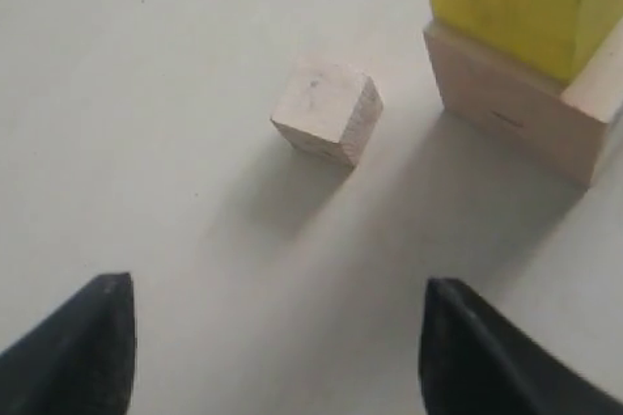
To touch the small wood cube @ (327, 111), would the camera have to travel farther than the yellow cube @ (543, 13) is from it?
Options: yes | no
yes
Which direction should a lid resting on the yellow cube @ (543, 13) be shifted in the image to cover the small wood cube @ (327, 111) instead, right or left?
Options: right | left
left
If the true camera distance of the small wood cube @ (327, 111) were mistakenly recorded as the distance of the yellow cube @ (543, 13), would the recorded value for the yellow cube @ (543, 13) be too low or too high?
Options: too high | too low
too high
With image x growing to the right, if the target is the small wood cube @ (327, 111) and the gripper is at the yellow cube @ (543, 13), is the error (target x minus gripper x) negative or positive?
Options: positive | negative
negative
